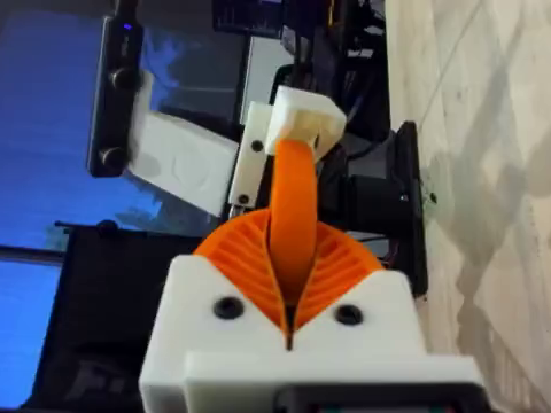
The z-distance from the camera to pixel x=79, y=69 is 265.8 centimetres.
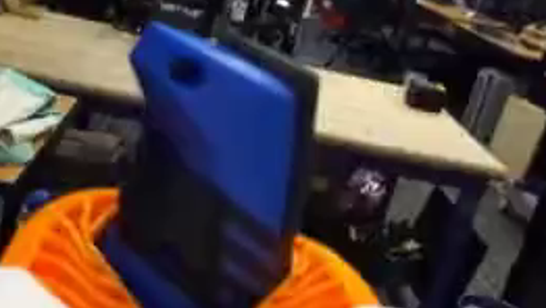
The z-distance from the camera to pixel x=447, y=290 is 236.6 centimetres.
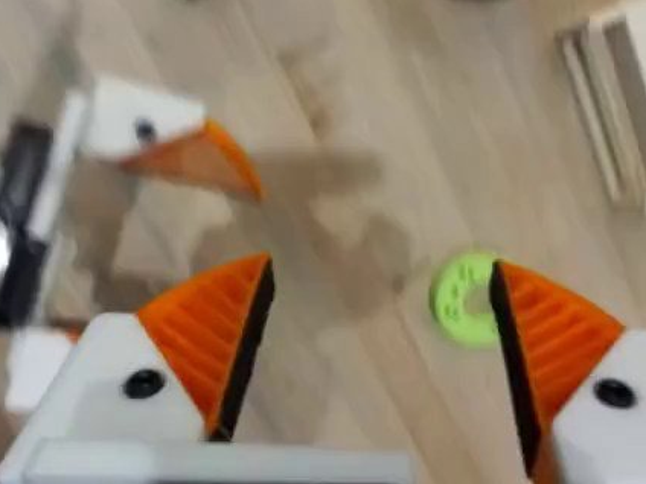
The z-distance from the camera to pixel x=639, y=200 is 51.0 centimetres.
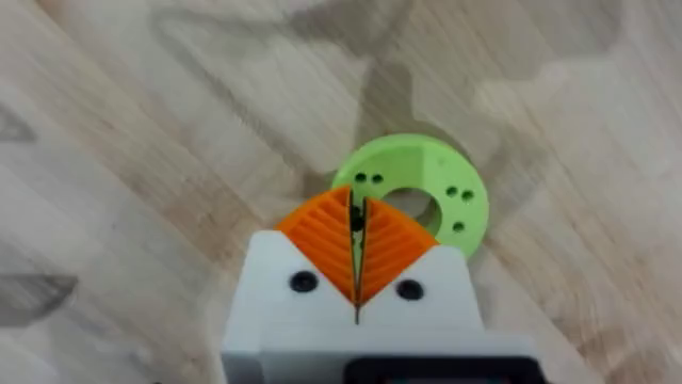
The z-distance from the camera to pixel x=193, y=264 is 25.0 centimetres.
